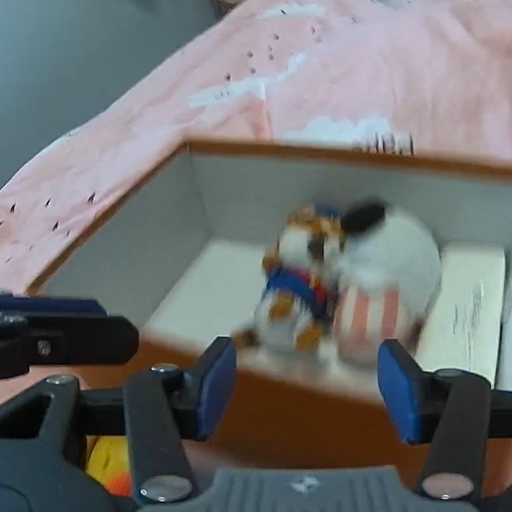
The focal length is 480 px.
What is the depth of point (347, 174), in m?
0.382
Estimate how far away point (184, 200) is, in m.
0.435
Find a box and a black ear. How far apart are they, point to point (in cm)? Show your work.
Box: at (172, 259), depth ≈ 43.1 cm
Black ear: at (360, 218), depth ≈ 33.8 cm
Offset across the image ≈ 16.6 cm
Depth offset = 43.1 - 33.8 = 9.3 cm
Distance = √(offset across the image² + depth offset²) = √(16.6² + 9.3²) = 19.0 cm
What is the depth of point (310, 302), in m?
0.346
